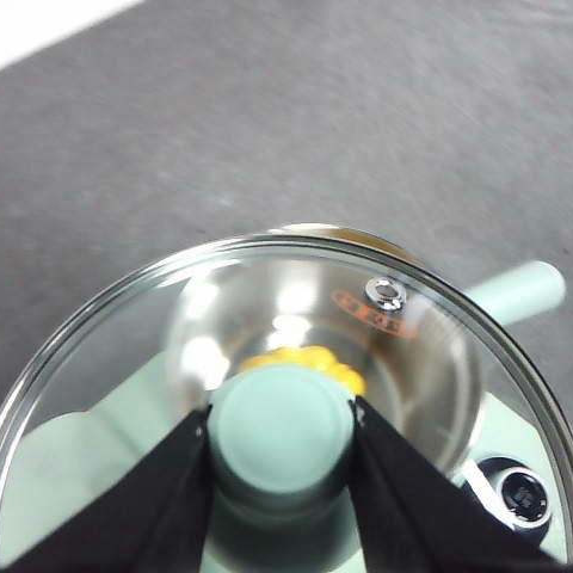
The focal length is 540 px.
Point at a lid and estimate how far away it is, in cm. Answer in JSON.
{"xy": [321, 313], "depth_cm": 17.2}
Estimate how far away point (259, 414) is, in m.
0.11
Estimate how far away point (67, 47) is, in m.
0.57
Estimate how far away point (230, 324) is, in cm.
17.1
